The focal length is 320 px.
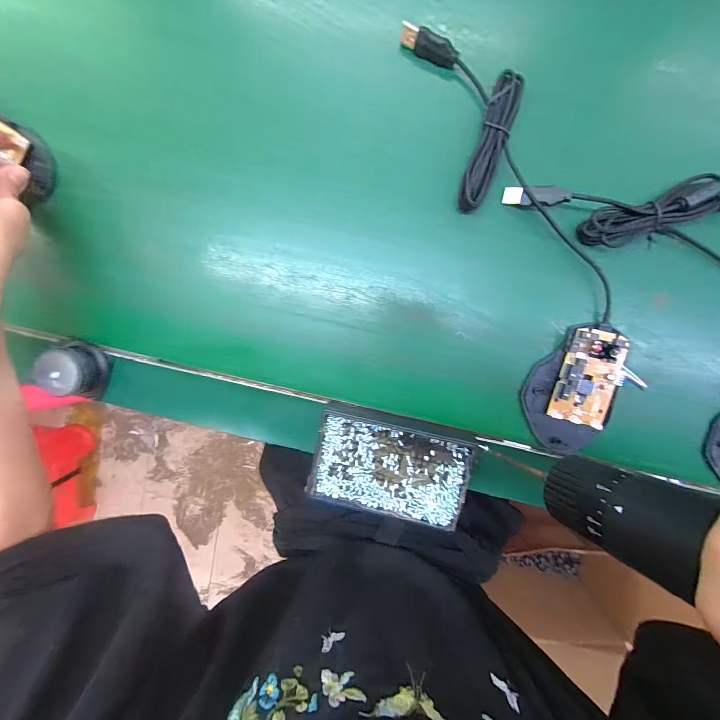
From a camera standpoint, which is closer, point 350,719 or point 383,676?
point 350,719

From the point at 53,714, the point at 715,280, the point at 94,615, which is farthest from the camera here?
the point at 715,280

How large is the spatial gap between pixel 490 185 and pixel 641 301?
0.158 metres

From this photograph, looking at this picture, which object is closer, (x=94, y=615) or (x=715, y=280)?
(x=94, y=615)

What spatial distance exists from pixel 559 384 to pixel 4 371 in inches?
17.71

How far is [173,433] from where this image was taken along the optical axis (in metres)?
1.126

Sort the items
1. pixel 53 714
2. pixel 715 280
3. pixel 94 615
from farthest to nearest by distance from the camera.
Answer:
pixel 715 280 > pixel 94 615 > pixel 53 714

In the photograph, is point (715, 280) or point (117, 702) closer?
point (117, 702)

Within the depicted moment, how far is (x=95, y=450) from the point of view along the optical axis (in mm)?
1163

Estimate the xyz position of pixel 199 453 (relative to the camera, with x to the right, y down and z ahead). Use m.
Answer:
(-0.568, 0.331, 1.138)

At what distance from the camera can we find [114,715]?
19.0 centimetres

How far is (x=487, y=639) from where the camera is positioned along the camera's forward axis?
0.277 meters

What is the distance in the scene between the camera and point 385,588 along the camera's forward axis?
1.065ft

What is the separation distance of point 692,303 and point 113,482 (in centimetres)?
156.6

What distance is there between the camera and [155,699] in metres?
0.205

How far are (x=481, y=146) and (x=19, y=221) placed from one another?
36.8cm

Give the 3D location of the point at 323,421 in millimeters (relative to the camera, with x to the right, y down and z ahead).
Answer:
(-32, 55, 286)

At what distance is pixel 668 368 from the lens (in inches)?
10.84

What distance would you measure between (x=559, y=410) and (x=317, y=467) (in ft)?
0.728

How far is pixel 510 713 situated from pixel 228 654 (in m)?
0.206

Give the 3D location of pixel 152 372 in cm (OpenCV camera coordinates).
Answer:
(-20.2, 1.3, 31.3)

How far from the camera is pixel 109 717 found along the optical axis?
7.41 inches

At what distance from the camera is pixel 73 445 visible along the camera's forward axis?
3.504ft
